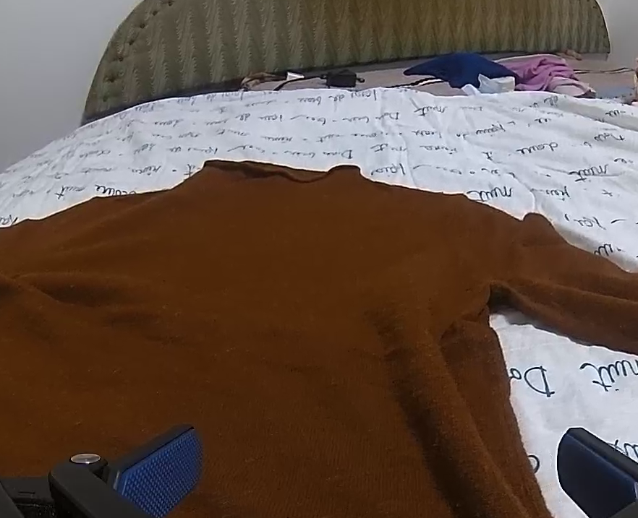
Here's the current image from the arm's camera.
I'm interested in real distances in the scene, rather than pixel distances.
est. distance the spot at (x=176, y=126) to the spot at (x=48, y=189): 24.8 centimetres
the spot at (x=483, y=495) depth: 18.6 centimetres
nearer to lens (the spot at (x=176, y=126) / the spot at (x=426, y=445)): The spot at (x=426, y=445)
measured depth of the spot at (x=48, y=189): 54.5 centimetres
